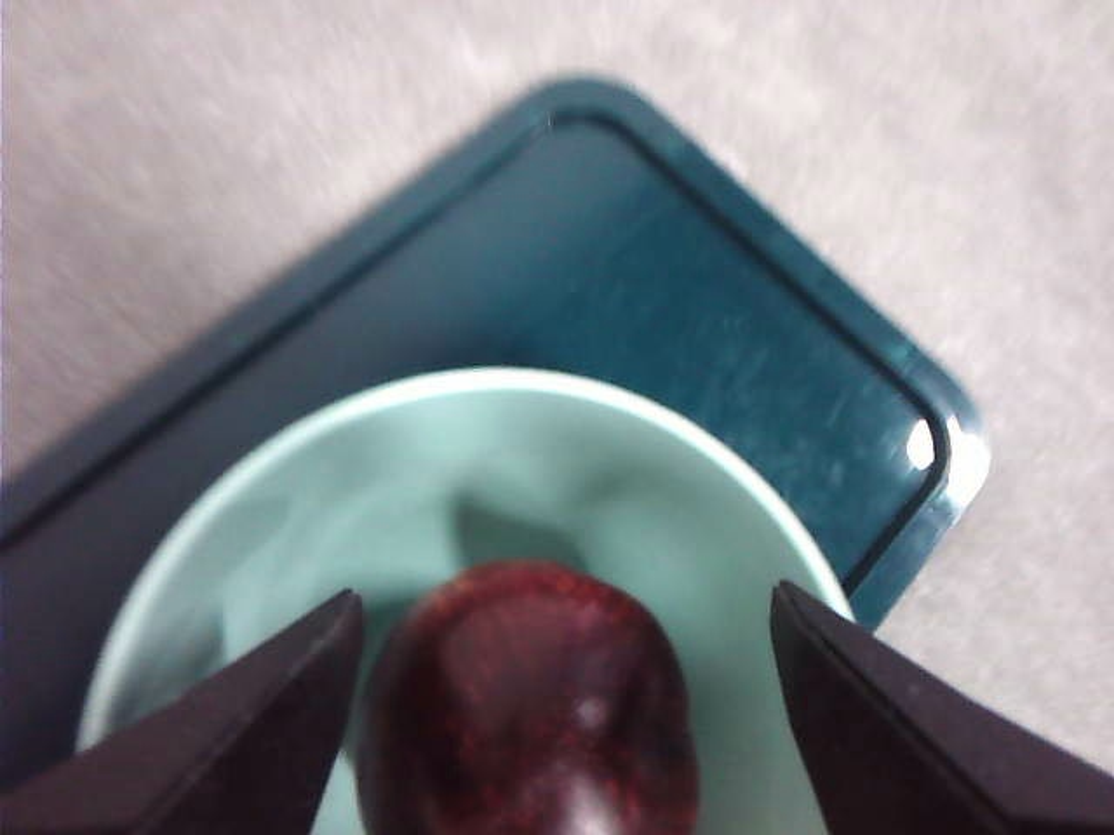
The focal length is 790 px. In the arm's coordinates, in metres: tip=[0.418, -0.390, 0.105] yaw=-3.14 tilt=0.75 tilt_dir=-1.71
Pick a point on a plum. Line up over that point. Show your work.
Plum: at (531, 705)
Where the gripper would land: (572, 613)
Error right in the picture ≈ -0.007 m
Error up in the picture ≈ -0.014 m
Picture right, in the arm's axes = (cos(yaw), sin(yaw)) = (cos(-3.14), sin(-3.14)) = (-1.000, -0.002)
Picture up, in the arm's axes = (-sin(yaw), cos(yaw)) = (0.002, -1.000)
Move = error right × picture right + error up × picture up = -0.007 × (-1.000, -0.002) + (-0.014) × (0.002, -1.000) = (0.007, 0.014) m
Goal = tip + move = (0.418, -0.390) + (0.007, 0.014) = (0.425, -0.376) m
Distance to move = √(0.007² + 0.014²) = 0.016 m
Lined up before the move (within 0.02 m)? 0.016 < 0.02, so yes
